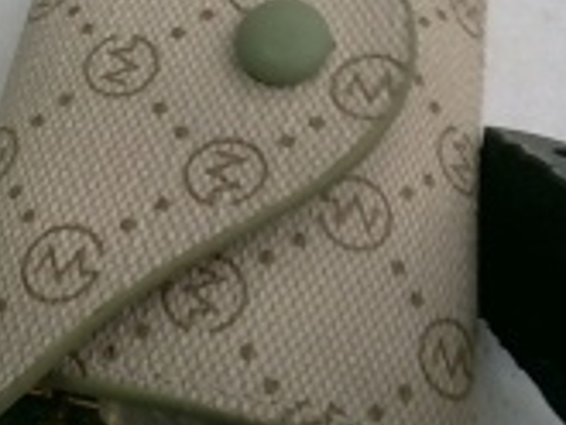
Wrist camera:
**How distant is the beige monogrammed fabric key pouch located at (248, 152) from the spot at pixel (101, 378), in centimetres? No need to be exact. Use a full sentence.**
The distance from the spot at pixel (101, 378) to the beige monogrammed fabric key pouch located at (248, 152) is 3 centimetres.

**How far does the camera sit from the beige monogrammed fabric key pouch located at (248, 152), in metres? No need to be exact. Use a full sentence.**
From the viewpoint of this photo, the beige monogrammed fabric key pouch located at (248, 152) is 0.08 metres away.

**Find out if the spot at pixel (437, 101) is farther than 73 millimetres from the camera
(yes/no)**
yes

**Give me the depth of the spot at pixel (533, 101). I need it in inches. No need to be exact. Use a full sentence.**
From the lens, the spot at pixel (533, 101) is about 5 inches away.

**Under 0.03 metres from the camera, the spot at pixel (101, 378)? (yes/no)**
no

